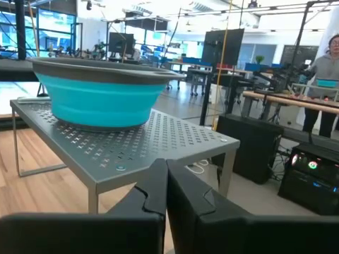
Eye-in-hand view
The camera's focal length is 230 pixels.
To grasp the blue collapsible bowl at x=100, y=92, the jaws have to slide left.
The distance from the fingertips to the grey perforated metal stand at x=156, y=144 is 173 mm.
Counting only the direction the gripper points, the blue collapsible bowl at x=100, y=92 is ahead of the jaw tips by 151 mm.
